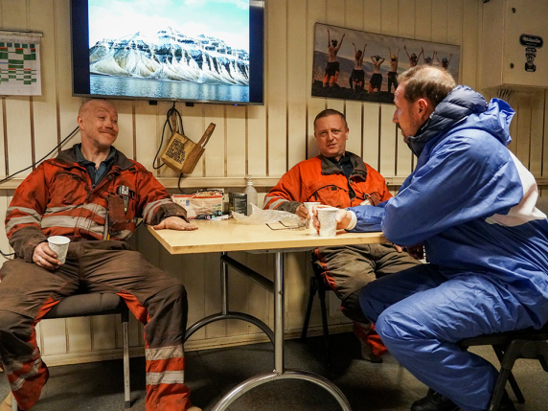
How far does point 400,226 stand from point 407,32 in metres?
2.08

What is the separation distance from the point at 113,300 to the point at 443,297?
131cm

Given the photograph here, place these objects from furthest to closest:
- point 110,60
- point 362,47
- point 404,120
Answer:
point 362,47, point 110,60, point 404,120

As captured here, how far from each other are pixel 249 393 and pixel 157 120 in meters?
1.51

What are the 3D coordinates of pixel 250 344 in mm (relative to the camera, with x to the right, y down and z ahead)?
(-142, 843, 2940)

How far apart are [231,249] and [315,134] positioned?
1524 millimetres

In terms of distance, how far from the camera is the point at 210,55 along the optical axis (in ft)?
8.98

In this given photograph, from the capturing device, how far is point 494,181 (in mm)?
1540

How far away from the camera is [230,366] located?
2.58m

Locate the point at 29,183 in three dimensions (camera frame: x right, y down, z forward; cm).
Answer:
(-114, -10, 227)

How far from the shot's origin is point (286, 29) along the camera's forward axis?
9.63ft

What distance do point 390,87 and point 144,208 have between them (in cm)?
180

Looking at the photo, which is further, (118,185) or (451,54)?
(451,54)

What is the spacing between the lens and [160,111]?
8.87 ft

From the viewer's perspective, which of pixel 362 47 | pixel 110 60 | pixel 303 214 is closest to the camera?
pixel 303 214

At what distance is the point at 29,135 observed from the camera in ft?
8.18

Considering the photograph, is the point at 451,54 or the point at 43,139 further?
the point at 451,54

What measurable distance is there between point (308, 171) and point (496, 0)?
6.07ft

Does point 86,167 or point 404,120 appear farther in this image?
point 86,167

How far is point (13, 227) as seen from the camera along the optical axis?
217 centimetres

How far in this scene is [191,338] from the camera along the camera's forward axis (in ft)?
9.27

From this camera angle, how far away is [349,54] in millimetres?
3083

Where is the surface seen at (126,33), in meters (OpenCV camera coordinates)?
(-0.77, -0.90, 2.56)
